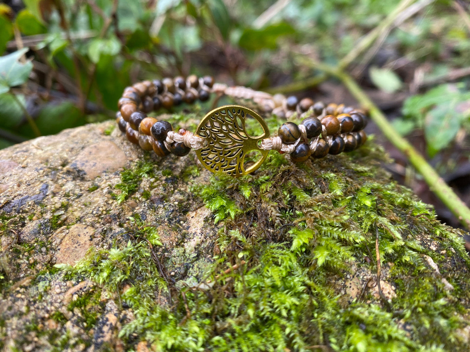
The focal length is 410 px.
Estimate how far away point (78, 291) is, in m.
0.099
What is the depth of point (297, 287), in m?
0.098
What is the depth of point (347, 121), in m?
0.128
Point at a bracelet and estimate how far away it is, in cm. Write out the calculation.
Location: (229, 125)
Opposite edges: (116, 114), (366, 136)
Size in the image = sqrt((366 - 116)^2 + (136 - 114)^2) = 251 px
Real size ≈ 7.7 cm
Distance = focal length * real size / size in the image = 410 * 7.7 / 251 = 12.6 cm
